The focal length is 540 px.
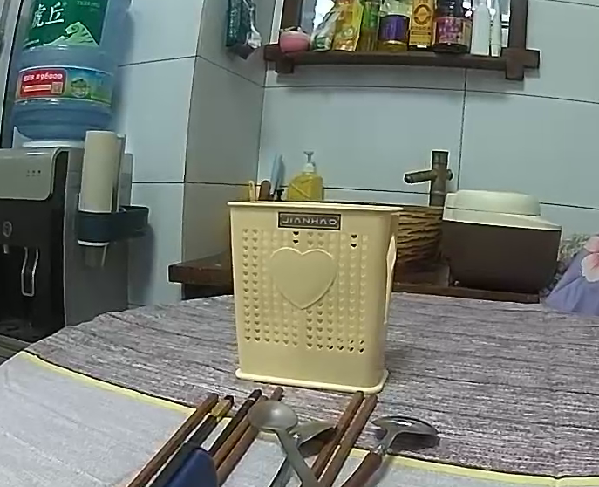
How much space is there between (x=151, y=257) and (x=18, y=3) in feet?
2.627

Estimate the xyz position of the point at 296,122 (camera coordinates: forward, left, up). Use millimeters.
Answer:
(1556, 19, 353)

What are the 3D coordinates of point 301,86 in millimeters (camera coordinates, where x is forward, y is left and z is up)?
(1545, 9, 460)

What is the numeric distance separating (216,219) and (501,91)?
2.739 ft

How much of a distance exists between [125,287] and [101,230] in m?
0.259

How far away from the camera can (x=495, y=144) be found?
136.8cm

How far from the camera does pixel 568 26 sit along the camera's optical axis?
4.178ft

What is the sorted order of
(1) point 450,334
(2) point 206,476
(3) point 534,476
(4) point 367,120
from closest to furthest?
1. (2) point 206,476
2. (3) point 534,476
3. (1) point 450,334
4. (4) point 367,120

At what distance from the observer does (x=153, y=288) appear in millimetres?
1283

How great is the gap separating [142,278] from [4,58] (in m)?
0.708

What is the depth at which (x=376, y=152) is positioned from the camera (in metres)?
1.481

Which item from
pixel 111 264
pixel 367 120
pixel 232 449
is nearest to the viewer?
pixel 232 449

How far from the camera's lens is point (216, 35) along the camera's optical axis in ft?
4.192

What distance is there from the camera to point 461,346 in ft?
1.883

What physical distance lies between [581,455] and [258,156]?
1389 mm

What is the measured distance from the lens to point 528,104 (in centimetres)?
133.0

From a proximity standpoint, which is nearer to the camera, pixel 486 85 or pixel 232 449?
pixel 232 449

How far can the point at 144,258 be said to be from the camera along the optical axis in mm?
1285

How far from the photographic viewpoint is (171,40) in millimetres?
1227

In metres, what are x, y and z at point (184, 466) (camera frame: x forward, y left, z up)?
(0.098, 0.025, -0.043)

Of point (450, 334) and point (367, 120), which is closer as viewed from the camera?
point (450, 334)

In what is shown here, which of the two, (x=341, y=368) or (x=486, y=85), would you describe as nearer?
(x=341, y=368)

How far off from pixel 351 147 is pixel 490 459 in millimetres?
1264
